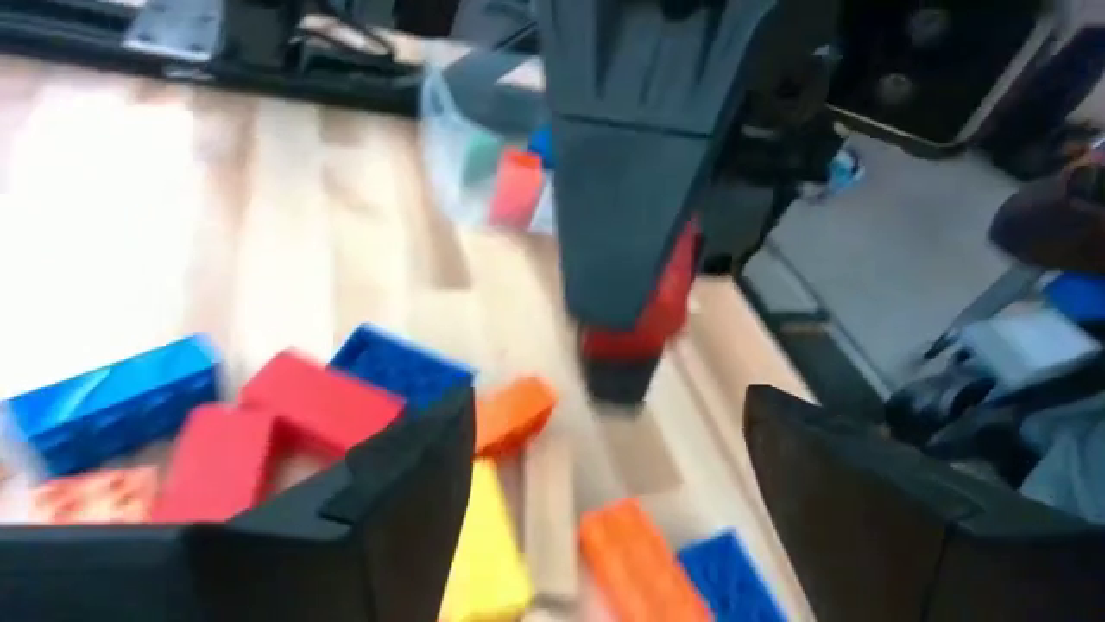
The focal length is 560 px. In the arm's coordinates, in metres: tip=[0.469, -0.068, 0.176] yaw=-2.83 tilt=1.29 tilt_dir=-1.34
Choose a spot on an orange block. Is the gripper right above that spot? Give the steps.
Orange block: at (511, 413)
Spot straight below the gripper: (609, 413)
Offset right in the picture ≈ 0.000 m
Offset up in the picture ≈ 0.106 m
Picture right, in the arm's axes = (cos(yaw), sin(yaw)) = (cos(-2.83), sin(-2.83)) = (-0.952, -0.307)
Picture up, in the arm's axes = (-sin(yaw), cos(yaw)) = (0.307, -0.952)
Move = offset right × picture right + offset up × picture up = 0.000 × (-0.952, -0.307) + 0.106 × (0.307, -0.952) = (0.033, -0.101) m
New position = tip + move = (0.469, -0.068) + (0.033, -0.101) = (0.502, -0.169) m
Length of the move = √(0.033² + (-0.101)²) = 0.106 m
Lined up (within 0.02 m)? 0.106 ≥ 0.02, so no
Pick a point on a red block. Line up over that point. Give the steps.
Red block: at (332, 408)
Spot straight below the gripper: (609, 413)
Offset right in the picture ≈ -0.077 m
Offset up in the picture ≈ 0.087 m
Picture right, in the arm's axes = (cos(yaw), sin(yaw)) = (cos(-2.83), sin(-2.83)) = (-0.952, -0.307)
Picture up, in the arm's axes = (-sin(yaw), cos(yaw)) = (0.307, -0.952)
Move = offset right × picture right + offset up × picture up = -0.077 × (-0.952, -0.307) + 0.087 × (0.307, -0.952) = (0.100, -0.059) m
New position = tip + move = (0.469, -0.068) + (0.100, -0.059) = (0.569, -0.127) m
Length of the move = √(0.100² + (-0.059)²) = 0.116 m
Lined up to begin with (within 0.02 m)? 0.116 ≥ 0.02, so no
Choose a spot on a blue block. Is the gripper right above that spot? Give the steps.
Blue block: at (90, 417)
Spot straight below the gripper: (609, 413)
Offset right in the picture ≈ -0.154 m
Offset up in the picture ≈ 0.060 m
Picture right, in the arm's axes = (cos(yaw), sin(yaw)) = (cos(-2.83), sin(-2.83)) = (-0.952, -0.307)
Picture up, in the arm's axes = (-sin(yaw), cos(yaw)) = (0.307, -0.952)
Move = offset right × picture right + offset up × picture up = -0.154 × (-0.952, -0.307) + 0.060 × (0.307, -0.952) = (0.165, -0.010) m
New position = tip + move = (0.469, -0.068) + (0.165, -0.010) = (0.634, -0.078) m
Length of the move = √(0.165² + (-0.010)²) = 0.165 m
Lined up (within 0.02 m)? 0.165 ≥ 0.02, so no
